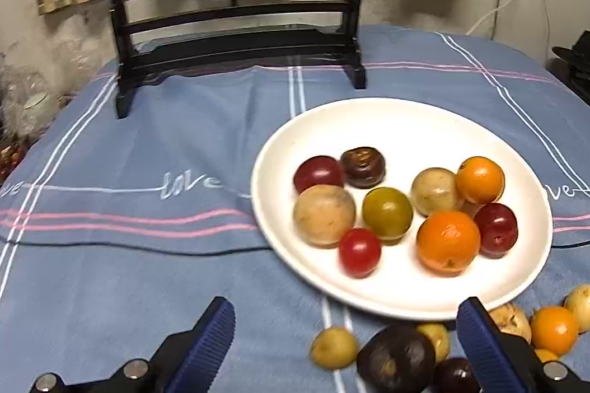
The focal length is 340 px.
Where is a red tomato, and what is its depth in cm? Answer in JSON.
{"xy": [358, 248], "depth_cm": 22.6}
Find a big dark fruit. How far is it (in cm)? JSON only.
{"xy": [395, 362], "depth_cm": 17.4}
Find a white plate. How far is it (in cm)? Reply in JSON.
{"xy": [417, 137], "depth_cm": 35.6}
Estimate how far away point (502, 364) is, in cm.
7.6
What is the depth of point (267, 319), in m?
0.216
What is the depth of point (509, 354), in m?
0.078
